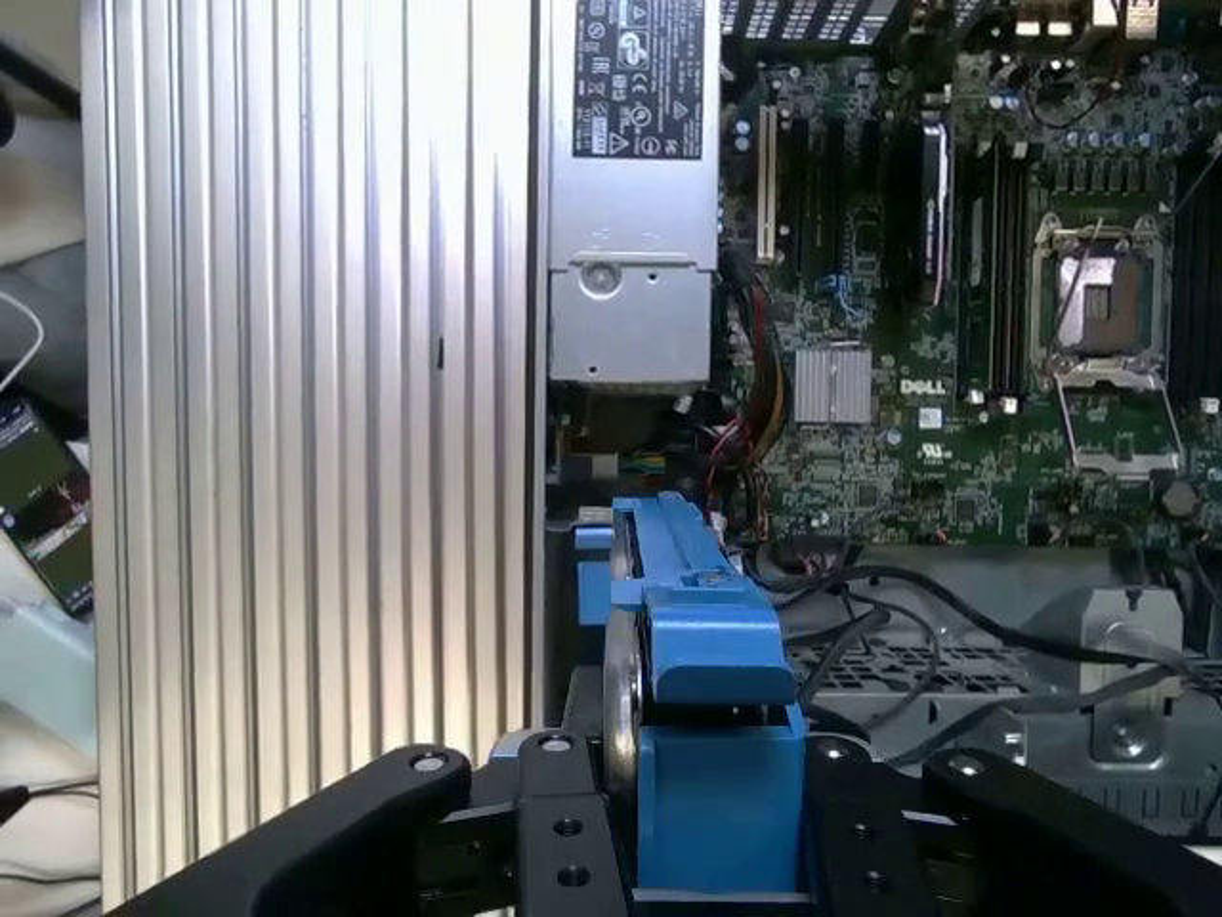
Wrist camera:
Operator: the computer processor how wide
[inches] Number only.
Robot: 3
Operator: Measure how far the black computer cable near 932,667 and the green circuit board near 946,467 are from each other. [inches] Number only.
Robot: 5
